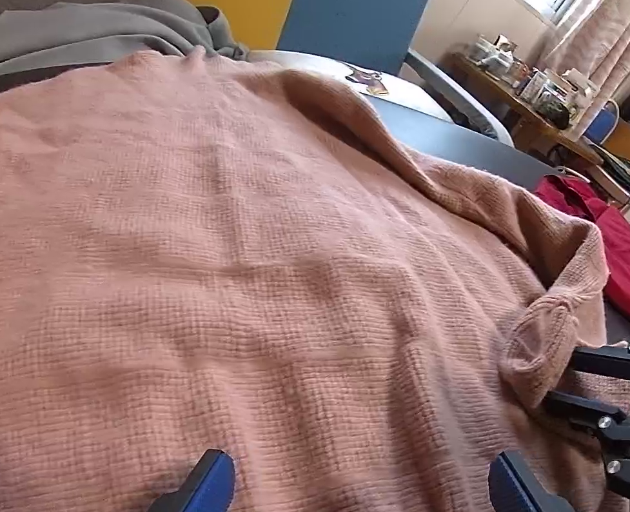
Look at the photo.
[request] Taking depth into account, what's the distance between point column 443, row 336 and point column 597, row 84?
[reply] 1.79 metres
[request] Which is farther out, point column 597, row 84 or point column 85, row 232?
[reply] Point column 597, row 84
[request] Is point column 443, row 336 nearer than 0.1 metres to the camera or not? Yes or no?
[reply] No
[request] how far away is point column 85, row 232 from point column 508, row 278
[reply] 0.28 metres
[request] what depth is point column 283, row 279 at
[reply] 0.20 metres
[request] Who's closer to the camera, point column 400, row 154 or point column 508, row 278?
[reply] Point column 508, row 278
